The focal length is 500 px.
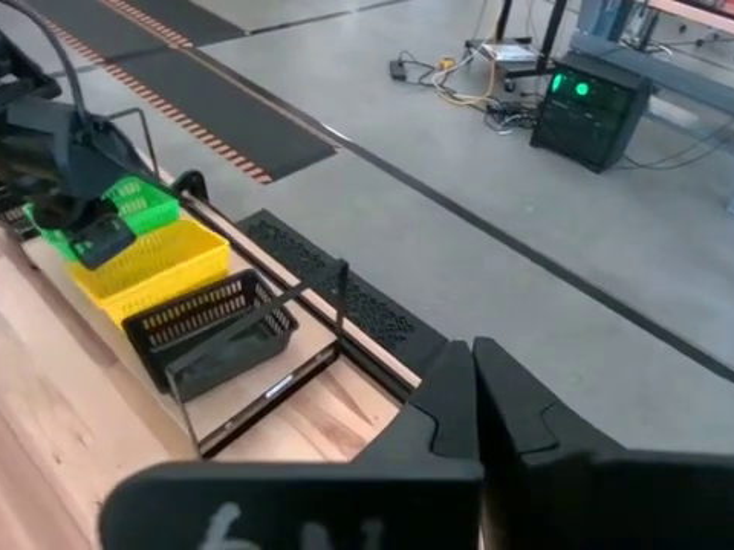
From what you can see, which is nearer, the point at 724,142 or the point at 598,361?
the point at 598,361

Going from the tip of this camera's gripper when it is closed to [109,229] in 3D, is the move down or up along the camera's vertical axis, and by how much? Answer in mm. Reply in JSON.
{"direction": "up", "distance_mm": 64}

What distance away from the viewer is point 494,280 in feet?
6.687

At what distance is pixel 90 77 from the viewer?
2.990 metres

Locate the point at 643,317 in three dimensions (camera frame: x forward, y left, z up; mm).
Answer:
(1950, -1158, -177)

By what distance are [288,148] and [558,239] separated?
57.27 inches

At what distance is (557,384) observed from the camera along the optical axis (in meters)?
1.686

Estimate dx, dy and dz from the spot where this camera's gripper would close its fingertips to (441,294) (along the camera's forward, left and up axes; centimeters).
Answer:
(185.6, -28.1, -5.8)

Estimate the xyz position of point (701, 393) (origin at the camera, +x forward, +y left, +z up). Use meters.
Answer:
(1.694, -1.239, -0.441)

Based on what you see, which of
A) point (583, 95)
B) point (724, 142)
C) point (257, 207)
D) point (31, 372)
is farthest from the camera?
point (724, 142)

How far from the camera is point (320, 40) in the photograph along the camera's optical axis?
3713 millimetres

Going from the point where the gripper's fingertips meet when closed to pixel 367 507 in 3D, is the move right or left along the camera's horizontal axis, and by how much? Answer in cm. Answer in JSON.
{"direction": "left", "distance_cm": 2.2}

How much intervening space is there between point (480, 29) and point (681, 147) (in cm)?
199.8

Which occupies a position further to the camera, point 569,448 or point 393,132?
point 393,132

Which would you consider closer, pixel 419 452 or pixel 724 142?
pixel 419 452

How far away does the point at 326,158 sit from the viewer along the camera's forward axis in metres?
2.596

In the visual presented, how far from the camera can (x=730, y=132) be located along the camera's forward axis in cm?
314.3

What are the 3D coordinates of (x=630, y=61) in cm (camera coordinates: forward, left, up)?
(267.0, -151.1, 122.4)

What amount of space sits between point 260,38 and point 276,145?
4.765ft

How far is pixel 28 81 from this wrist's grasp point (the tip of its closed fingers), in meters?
0.495

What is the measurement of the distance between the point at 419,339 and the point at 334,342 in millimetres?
448

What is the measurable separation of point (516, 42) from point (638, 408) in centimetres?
296.5

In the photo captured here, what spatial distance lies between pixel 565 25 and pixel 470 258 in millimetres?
2632

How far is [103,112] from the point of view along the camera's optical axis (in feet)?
8.968

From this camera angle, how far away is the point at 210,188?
2333 mm

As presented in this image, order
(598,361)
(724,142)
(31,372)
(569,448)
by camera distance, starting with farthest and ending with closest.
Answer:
(724,142), (598,361), (31,372), (569,448)

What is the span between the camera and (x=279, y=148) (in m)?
2.626
